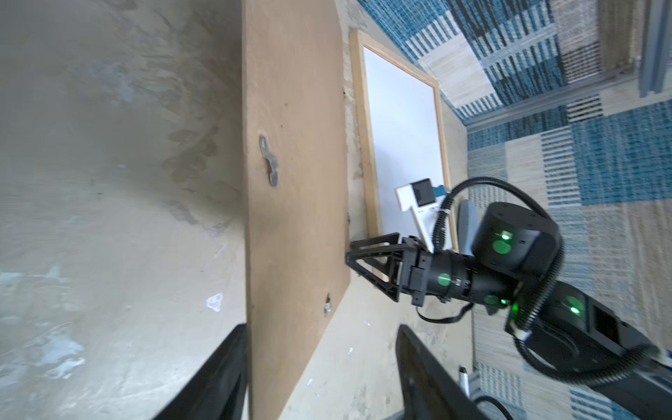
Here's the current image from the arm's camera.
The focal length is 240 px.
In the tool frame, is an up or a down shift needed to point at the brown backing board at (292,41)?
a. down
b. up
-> b
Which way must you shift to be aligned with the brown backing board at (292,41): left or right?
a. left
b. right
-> a
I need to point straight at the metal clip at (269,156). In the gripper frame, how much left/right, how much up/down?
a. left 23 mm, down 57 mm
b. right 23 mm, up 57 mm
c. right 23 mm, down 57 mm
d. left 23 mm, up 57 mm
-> d
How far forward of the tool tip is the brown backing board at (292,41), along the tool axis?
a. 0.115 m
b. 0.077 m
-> a
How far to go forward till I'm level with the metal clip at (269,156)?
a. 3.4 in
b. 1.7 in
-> b
